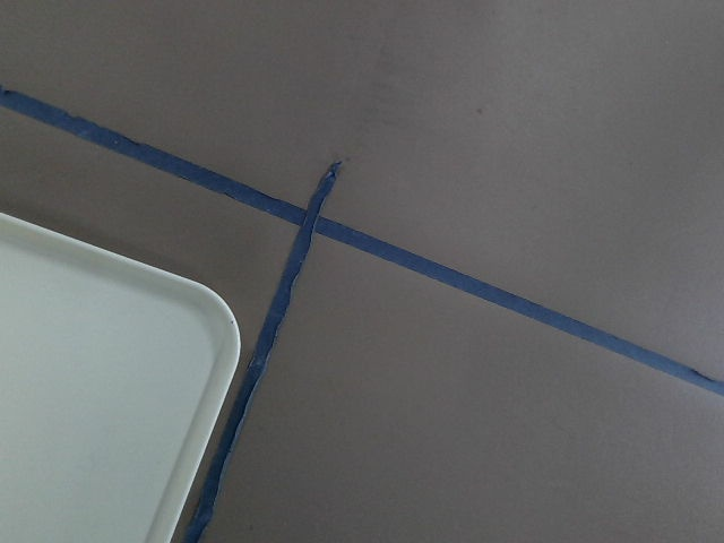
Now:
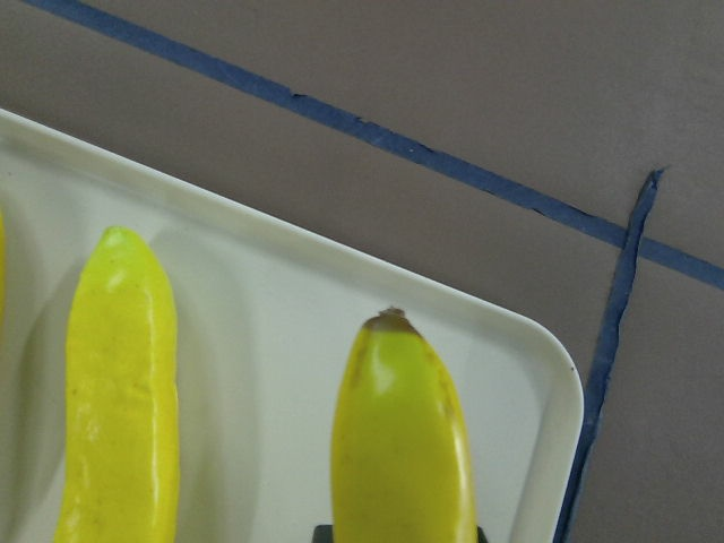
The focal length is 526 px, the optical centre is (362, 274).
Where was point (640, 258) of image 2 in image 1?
[315, 233]
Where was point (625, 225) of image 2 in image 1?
[304, 207]
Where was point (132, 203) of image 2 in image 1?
out of view
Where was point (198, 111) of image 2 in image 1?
out of view
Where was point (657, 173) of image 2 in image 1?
[336, 165]
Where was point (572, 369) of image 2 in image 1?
[236, 322]
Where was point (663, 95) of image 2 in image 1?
[348, 99]
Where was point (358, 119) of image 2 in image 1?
[66, 114]
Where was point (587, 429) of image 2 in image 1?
[256, 368]
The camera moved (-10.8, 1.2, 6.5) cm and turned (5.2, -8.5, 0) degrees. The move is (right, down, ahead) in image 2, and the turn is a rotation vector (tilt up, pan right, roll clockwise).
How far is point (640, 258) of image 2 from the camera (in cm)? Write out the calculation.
Match in image 1: (315, 233)
Lens distortion: small
Corrected for the turn = (315, 233) rotated by (-5.2, 8.5, 0) degrees = (393, 281)
Shift in x = 393 − 640 = -247 px
Pixels from centre = 393 − 362 = 31 px
Depth = (focal length × move right − pixels from centre × move ahead) / shift = (526 × (-10.8) − 31 × 6.5) / (-247) = (-5680.8 − 201.5) / (-247) = -5882.3 / (-247) = 23.8 cm
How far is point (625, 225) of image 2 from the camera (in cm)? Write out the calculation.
Match in image 1: (304, 207)
Lens distortion: small
Corrected for the turn = (304, 207) rotated by (-5.2, 8.5, 0) degrees = (382, 255)
Shift in x = 382 − 625 = -243 px
Pixels from centre = 382 − 362 = 20 px
Depth = (focal length × move right − pixels from centre × move ahead) / shift = (526 × (-10.8) − 20 × 6.5) / (-243) = (-5680.8 − 130) / (-243) = -5810.8 / (-243) = 23.9 cm
